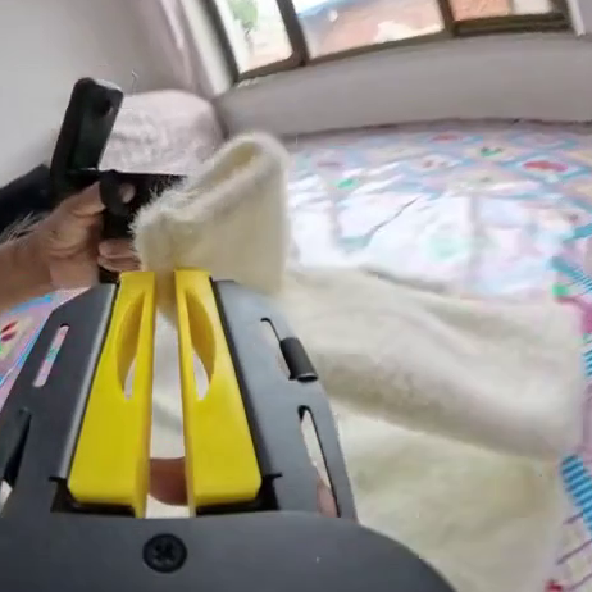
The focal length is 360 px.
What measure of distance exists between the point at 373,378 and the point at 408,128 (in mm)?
1634

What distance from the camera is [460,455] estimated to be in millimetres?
322

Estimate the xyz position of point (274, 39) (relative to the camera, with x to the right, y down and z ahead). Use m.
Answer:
(-0.029, -1.662, 2.048)

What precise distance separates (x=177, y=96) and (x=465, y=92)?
5.613 ft

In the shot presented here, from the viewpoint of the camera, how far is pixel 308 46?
1.969 meters

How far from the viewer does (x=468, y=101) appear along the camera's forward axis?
1.581m

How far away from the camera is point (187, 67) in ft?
6.984

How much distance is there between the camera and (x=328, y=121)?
1.961 meters

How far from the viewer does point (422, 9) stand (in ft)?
5.123

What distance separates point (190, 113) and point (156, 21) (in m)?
0.766

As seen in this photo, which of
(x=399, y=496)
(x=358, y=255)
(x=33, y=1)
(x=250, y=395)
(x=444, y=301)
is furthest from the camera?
(x=33, y=1)

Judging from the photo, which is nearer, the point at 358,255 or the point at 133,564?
the point at 133,564

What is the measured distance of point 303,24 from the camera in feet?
6.231

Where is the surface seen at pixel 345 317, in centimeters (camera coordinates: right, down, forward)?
(7.1, 2.9, 52.7)

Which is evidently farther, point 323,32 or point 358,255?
point 323,32

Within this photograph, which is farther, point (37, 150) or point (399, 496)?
point (37, 150)

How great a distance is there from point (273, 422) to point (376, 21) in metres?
2.295

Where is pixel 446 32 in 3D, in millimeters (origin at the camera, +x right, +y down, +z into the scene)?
(870, -1274, 1537)

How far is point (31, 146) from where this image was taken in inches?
66.27

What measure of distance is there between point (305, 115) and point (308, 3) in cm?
72.5

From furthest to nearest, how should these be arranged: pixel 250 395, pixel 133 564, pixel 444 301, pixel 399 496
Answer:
pixel 444 301 > pixel 399 496 > pixel 250 395 > pixel 133 564

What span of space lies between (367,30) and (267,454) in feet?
7.601

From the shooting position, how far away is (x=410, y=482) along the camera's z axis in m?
0.310
